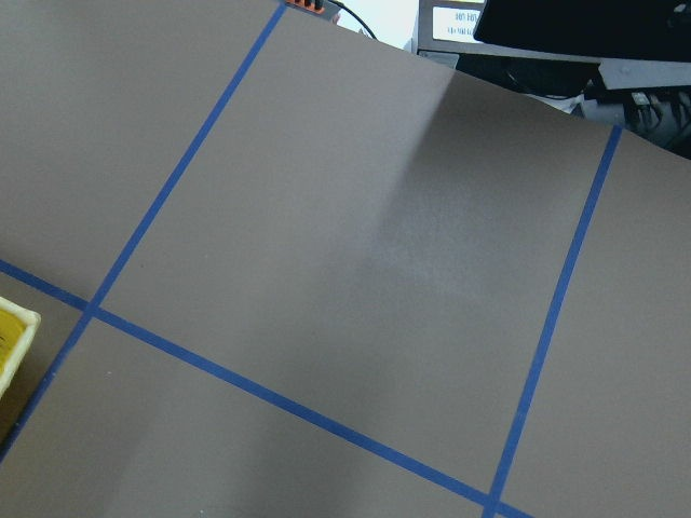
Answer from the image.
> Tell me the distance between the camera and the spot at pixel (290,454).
43.6cm
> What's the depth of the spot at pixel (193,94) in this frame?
54.7cm
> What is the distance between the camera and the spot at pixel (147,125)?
53.4cm
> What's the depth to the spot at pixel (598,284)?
48.7cm
